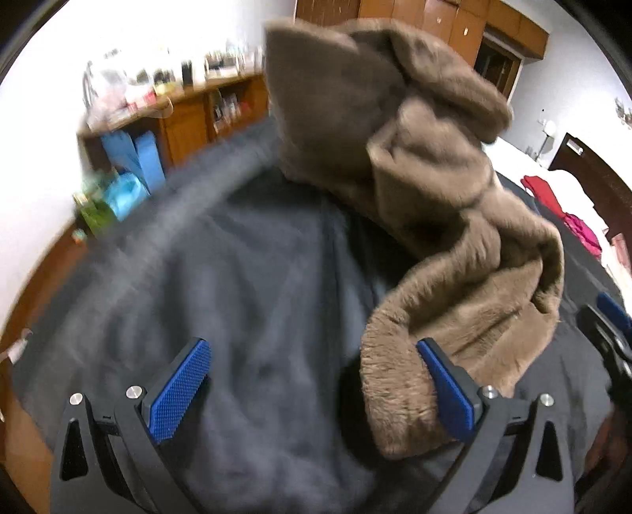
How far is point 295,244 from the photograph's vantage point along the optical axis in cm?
18.6

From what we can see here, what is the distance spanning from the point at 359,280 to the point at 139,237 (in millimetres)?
194

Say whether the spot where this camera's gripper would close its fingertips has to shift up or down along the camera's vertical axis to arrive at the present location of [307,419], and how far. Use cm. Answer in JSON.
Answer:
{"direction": "down", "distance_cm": 4.7}

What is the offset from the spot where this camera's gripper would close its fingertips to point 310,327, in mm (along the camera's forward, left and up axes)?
(16, 0, -2)

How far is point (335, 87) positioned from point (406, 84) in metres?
0.085

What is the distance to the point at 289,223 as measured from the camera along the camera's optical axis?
0.656 ft

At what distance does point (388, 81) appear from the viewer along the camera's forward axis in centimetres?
17.5

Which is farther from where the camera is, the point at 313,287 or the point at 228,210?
the point at 228,210

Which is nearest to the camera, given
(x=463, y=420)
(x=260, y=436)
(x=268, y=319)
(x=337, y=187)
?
(x=463, y=420)

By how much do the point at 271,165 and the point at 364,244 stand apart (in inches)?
5.72

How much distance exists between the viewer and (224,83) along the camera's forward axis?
1.194m

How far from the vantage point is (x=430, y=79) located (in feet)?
0.493

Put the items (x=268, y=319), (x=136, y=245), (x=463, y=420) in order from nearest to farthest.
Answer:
(x=463, y=420)
(x=268, y=319)
(x=136, y=245)

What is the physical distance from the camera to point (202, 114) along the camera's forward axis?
120.4 cm

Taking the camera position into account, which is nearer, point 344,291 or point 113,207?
point 344,291

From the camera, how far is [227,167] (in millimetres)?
248

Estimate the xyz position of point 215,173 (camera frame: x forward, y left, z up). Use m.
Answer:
(0.239, 0.107, 0.105)

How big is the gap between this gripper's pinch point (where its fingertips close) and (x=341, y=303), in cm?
3.6

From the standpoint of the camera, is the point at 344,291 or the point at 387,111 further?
the point at 387,111

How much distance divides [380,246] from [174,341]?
17.1 cm

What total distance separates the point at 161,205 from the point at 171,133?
1.277m

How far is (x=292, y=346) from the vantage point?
138 millimetres

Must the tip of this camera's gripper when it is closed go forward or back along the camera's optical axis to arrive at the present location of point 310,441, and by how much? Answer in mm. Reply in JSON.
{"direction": "back", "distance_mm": 26}

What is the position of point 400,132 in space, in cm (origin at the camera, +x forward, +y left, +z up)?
(17.2, -7.6, 11.5)

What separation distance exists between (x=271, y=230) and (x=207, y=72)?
6.523 feet

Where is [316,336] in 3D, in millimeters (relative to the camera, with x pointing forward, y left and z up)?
(143, -3, -41)

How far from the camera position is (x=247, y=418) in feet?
0.357
